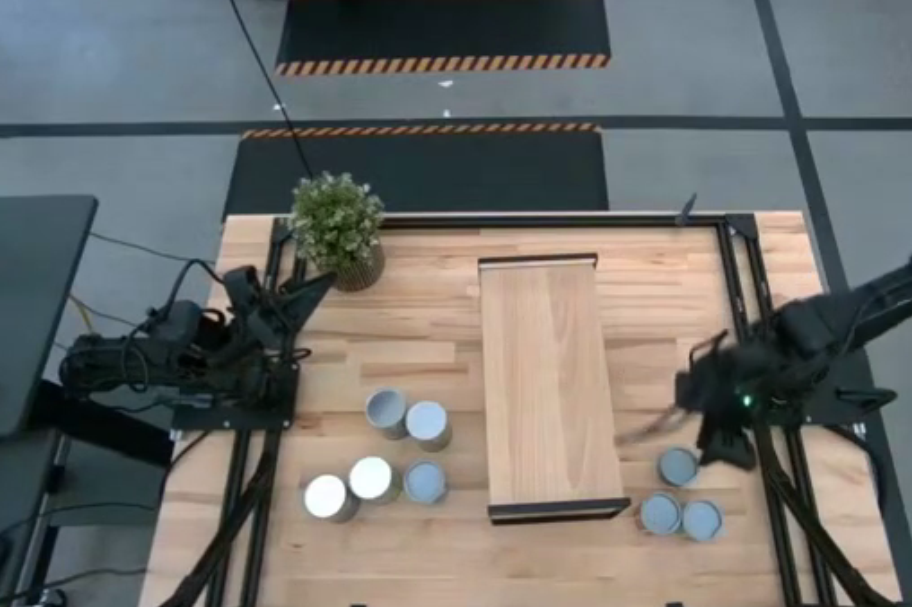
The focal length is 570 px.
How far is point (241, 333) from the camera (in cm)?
77.4
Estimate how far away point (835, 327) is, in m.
0.657
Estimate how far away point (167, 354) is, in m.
0.806
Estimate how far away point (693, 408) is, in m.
0.739
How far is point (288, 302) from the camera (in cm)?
75.3
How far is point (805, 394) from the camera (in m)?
0.906
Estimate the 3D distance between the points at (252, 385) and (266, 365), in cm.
4.2
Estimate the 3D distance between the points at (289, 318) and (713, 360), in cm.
53.9
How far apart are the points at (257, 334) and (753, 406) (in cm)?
63.5
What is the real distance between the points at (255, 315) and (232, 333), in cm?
10.1
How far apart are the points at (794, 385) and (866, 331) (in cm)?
13.2
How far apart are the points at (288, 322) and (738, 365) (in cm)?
55.9
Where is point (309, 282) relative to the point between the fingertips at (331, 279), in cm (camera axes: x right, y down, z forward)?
-3.9, 0.4, 2.6
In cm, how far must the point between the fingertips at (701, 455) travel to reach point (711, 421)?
5.3
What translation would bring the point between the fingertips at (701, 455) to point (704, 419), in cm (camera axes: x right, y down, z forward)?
0.4, -5.3, -0.5
